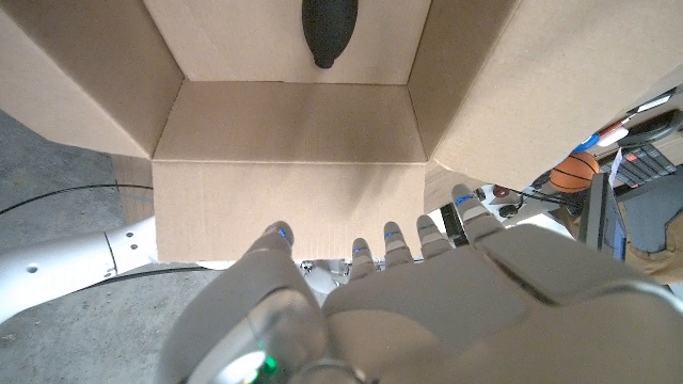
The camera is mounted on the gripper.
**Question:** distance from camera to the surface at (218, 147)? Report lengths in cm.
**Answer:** 26.8

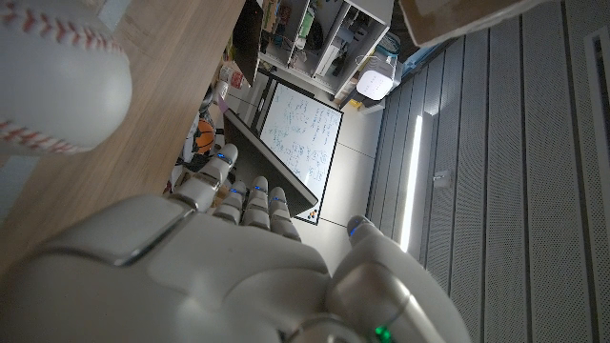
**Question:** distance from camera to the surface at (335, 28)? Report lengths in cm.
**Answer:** 187.6

